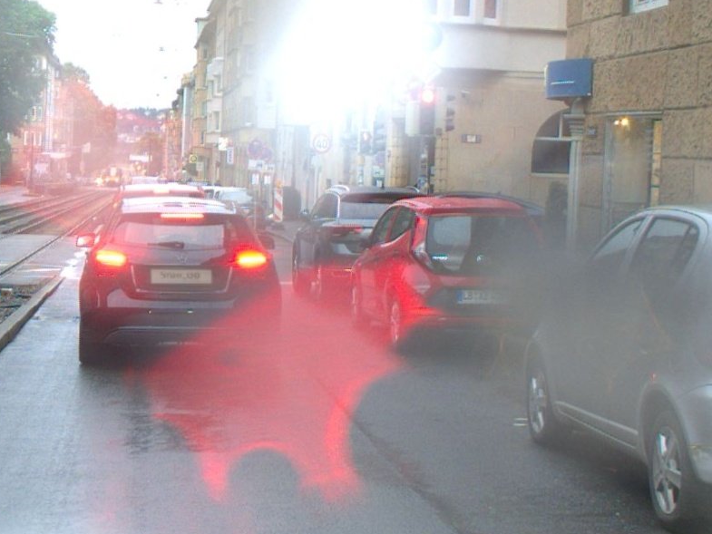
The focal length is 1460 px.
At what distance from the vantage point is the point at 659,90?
20.6 m

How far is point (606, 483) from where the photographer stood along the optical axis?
817cm

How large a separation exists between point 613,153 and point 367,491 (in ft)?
50.7

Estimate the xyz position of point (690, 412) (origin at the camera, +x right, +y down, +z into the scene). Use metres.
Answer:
(1.52, 0.63, 6.98)

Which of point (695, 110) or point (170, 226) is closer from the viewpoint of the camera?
point (170, 226)

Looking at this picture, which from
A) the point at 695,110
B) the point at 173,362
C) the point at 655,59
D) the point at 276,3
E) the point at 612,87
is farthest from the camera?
the point at 276,3

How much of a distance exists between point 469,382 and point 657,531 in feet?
17.2

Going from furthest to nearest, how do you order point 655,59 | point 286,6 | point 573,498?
point 286,6, point 655,59, point 573,498

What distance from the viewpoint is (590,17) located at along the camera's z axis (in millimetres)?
23679

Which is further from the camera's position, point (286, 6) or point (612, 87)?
point (286, 6)

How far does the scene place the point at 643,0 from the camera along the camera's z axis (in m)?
22.1

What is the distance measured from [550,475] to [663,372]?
132cm

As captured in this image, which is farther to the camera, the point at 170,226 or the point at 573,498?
the point at 170,226

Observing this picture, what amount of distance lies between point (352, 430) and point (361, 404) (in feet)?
3.87

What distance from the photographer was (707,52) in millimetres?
18856

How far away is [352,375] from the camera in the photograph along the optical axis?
40.6 ft

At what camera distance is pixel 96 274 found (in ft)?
40.1

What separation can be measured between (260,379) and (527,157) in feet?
94.2

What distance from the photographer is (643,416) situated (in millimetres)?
7360

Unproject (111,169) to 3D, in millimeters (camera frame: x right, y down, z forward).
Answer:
(-2056, -781, 12181)

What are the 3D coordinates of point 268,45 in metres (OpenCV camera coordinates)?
(-4.67, -11.20, 77.36)

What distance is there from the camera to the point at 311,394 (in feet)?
36.9

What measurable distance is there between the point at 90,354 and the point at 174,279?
974mm
